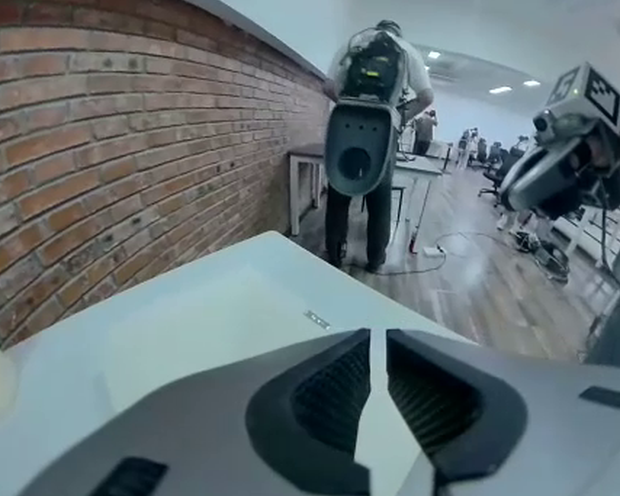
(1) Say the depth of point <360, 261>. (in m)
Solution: 1.75 m.
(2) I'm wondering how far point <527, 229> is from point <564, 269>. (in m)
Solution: 1.06 m.
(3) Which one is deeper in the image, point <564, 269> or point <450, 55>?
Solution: Point <450, 55>.
